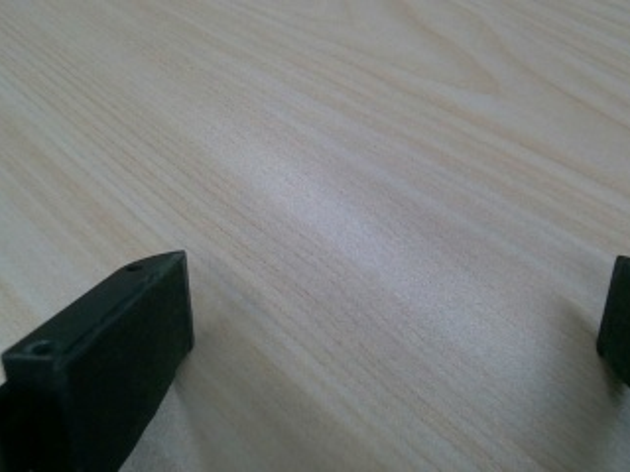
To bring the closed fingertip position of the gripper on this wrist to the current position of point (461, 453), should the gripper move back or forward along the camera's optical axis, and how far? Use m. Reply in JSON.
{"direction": "back", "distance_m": 0.024}

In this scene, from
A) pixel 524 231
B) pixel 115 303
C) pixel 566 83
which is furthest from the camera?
pixel 566 83

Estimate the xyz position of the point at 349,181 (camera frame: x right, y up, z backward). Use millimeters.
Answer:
(10, 15, -119)

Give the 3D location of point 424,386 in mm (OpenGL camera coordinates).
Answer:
(24, -34, -93)

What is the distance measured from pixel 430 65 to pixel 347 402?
0.107 meters

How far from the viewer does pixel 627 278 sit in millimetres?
73

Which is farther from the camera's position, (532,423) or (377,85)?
(377,85)

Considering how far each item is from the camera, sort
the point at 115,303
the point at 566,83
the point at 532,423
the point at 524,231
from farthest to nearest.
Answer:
the point at 566,83, the point at 524,231, the point at 532,423, the point at 115,303

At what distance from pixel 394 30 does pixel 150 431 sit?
5.49 inches

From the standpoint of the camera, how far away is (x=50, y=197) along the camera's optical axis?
0.408 ft

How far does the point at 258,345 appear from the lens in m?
0.101

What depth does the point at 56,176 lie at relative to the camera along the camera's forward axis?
0.420 ft

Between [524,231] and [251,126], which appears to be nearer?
[524,231]

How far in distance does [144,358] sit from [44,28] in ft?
0.472

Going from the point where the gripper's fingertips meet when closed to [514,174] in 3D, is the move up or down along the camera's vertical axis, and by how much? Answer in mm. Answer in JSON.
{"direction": "up", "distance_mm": 24}

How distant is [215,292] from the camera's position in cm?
10.8

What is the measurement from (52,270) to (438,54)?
0.429 feet

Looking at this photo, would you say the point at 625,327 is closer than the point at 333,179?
Yes

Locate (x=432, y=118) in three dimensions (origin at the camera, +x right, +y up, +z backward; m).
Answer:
(0.036, 0.036, -0.127)

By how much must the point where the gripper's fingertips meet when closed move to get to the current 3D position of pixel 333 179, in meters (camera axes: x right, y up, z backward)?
(-0.013, 0.022, -0.009)

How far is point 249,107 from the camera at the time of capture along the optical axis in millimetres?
135

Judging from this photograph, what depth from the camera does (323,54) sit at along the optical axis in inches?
5.63

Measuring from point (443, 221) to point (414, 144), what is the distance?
26 millimetres

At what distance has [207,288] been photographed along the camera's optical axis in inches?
4.26

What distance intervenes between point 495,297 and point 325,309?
0.041 metres

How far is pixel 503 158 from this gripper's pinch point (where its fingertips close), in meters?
0.047

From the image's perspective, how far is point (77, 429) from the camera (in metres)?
0.058
